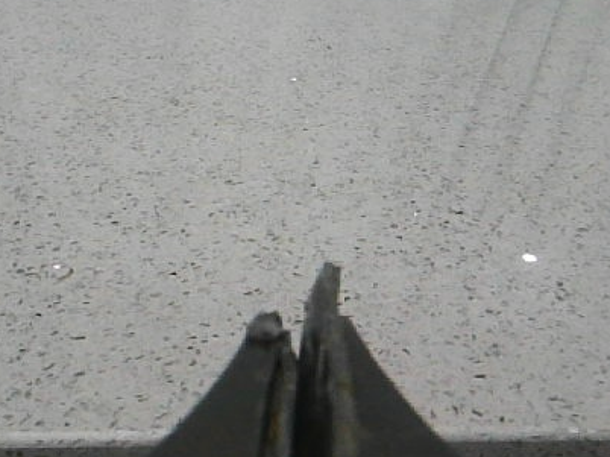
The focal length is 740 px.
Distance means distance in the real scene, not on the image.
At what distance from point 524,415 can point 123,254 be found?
0.134 meters

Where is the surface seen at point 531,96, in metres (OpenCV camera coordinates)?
(0.123, -0.072, 0.401)

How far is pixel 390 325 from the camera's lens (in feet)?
0.745

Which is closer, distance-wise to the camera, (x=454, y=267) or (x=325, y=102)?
(x=454, y=267)

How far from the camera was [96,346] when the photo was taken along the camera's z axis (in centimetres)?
21.0

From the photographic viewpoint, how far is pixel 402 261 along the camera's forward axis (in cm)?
25.7

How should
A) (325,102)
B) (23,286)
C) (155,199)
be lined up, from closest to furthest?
(23,286)
(155,199)
(325,102)

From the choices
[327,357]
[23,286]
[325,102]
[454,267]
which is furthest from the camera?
[325,102]

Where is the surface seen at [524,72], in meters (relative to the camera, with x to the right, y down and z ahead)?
(0.129, -0.092, 0.434)

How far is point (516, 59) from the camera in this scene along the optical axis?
452mm

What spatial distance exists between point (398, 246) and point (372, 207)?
2.7 cm

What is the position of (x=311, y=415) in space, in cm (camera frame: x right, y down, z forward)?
(0.1, 2.5, 10.2)

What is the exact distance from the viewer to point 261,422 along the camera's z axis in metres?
0.085

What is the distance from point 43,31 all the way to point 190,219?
0.226m

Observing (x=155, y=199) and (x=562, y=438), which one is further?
(x=155, y=199)

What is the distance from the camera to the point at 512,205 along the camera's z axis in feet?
0.968

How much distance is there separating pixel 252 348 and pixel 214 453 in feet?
0.100

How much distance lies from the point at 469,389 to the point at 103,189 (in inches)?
6.13

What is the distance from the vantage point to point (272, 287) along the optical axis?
0.239 metres

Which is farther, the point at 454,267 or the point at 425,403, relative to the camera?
the point at 454,267

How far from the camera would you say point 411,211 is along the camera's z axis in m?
0.286

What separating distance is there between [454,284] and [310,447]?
157 millimetres

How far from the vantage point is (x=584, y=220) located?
0.290 metres
